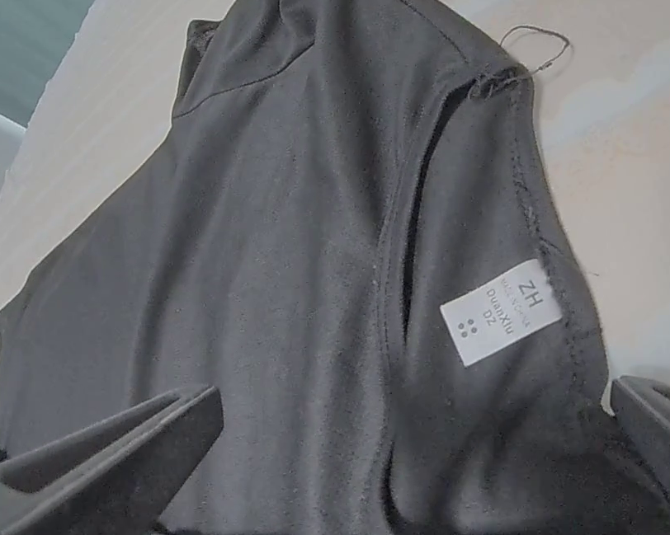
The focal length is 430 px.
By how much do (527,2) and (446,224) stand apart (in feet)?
0.33

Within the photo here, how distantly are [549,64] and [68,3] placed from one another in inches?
81.60

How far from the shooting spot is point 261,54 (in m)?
0.24

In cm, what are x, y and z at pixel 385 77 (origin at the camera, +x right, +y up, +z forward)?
(2.0, 8.0, 16.8)

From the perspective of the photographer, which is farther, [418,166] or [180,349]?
[180,349]

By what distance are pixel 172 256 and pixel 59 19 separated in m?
2.01

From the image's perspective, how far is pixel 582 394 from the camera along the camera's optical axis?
0.10m

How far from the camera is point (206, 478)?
0.18 m

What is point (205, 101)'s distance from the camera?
0.26 meters

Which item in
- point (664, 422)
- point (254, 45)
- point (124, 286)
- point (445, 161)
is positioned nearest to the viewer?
point (664, 422)

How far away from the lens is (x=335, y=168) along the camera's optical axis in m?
0.17

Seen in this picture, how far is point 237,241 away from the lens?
0.673 feet

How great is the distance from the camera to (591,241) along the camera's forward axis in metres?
0.11

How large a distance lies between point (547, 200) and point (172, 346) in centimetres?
18.3

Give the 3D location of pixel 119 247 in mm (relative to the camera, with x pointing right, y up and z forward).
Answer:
(-151, 9, 290)

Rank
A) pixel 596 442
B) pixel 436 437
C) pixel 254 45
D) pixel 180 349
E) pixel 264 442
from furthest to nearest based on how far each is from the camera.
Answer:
pixel 254 45, pixel 180 349, pixel 264 442, pixel 436 437, pixel 596 442

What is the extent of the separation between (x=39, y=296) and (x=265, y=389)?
0.35 meters

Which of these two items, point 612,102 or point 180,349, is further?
point 180,349

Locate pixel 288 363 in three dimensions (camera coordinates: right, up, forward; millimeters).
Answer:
(-18, -36, 164)

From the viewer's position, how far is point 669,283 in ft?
0.30

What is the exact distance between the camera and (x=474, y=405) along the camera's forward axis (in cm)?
11.4

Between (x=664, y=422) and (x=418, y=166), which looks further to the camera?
(x=418, y=166)

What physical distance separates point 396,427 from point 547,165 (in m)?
0.09
